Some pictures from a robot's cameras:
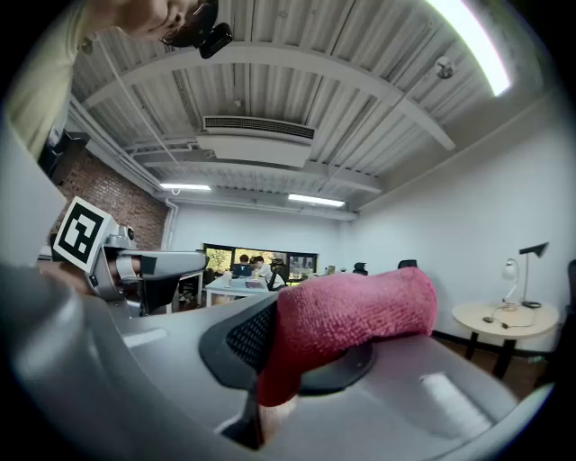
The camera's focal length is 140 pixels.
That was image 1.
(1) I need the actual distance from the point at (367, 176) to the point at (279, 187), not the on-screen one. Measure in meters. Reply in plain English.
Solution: Just about 2.1 metres.
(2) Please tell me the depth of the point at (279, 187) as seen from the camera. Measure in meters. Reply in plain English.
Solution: Somewhere near 3.4 metres.
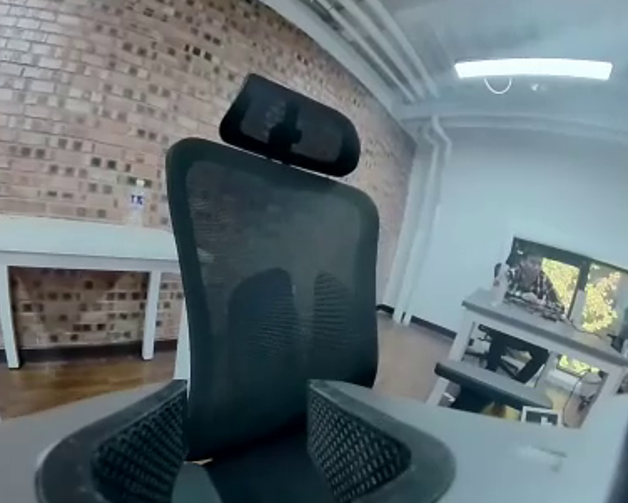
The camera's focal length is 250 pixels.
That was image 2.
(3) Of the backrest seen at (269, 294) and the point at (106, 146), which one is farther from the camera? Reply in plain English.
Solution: The point at (106, 146) is farther.
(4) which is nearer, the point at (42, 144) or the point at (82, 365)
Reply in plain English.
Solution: The point at (42, 144), I think.
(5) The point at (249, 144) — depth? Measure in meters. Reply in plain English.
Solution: Approximately 0.5 metres.
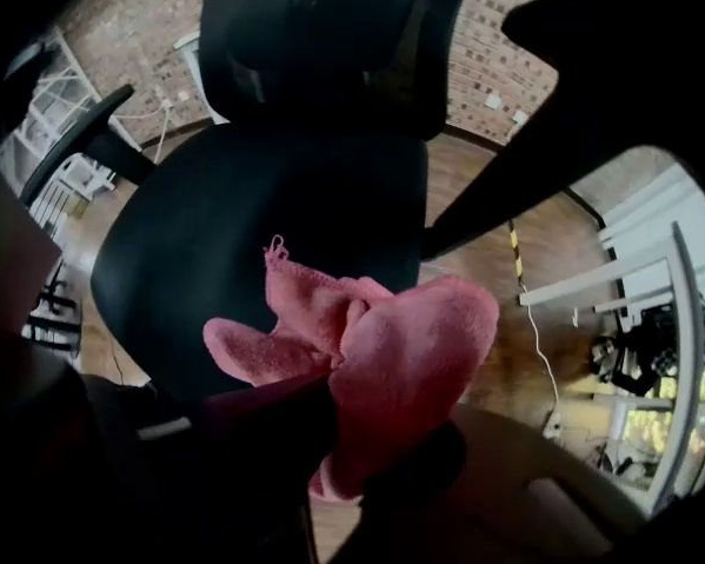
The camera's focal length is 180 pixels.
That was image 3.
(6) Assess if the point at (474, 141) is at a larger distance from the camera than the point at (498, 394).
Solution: Yes
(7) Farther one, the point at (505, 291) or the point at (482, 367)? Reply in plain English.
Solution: The point at (505, 291) is further away.
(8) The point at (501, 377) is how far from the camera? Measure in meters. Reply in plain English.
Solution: The camera is 0.5 metres from the point at (501, 377).
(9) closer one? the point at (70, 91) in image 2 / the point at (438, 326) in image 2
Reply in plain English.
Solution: The point at (70, 91) in image 2 is nearer.
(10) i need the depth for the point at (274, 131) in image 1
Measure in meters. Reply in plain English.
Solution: Depth: 1.5 metres.
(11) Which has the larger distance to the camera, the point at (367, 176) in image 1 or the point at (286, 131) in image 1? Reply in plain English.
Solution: the point at (367, 176) in image 1
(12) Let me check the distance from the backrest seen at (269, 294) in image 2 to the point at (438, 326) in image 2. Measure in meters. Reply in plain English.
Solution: Estimated: 3.1 metres.
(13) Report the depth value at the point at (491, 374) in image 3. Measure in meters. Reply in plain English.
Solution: The depth is 0.5 metres.
